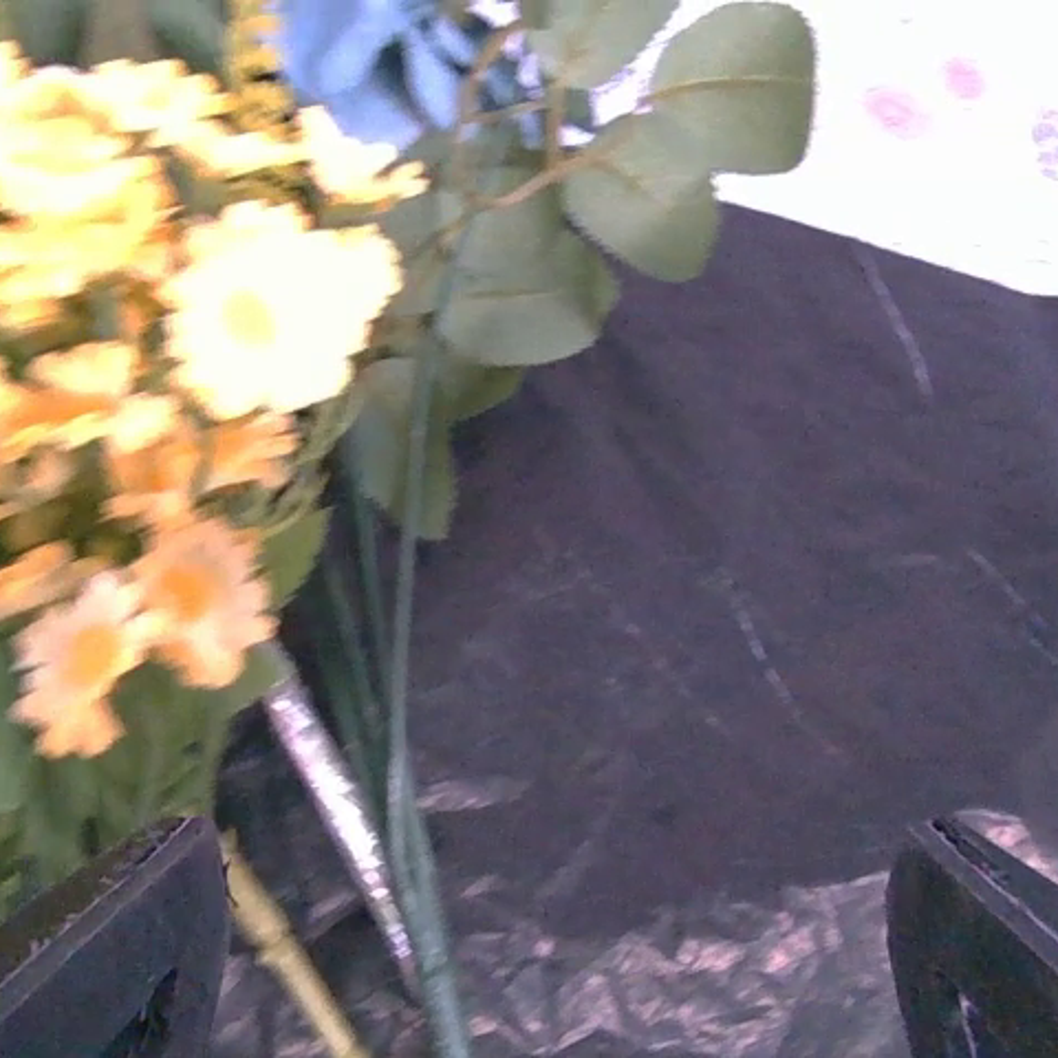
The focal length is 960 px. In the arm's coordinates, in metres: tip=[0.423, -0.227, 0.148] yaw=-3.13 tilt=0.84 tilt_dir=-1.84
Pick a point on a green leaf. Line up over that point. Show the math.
Green leaf: at (730, 82)
Where the gripper would land: (400, 880)
Gap right in the picture ≈ 0.052 m
Gap up in the picture ≈ 0.158 m
Picture right, in the arm's axes = (cos(yaw), sin(yaw)) = (cos(-3.13), sin(-3.13)) = (-1.000, -0.012)
Picture up, in the arm's axes = (-sin(yaw), cos(yaw)) = (0.012, -1.000)
Move = gap right × picture right + gap up × picture up = 0.052 × (-1.000, -0.012) + 0.158 × (0.012, -1.000) = (-0.050, -0.159) m
Goal = tip + move = (0.423, -0.227) + (-0.050, -0.159) = (0.373, -0.386) m
Distance to move = √((-0.050)² + (-0.159)²) = 0.167 m
Lined up already (within 0.02 m)? 0.167 ≥ 0.02, so no
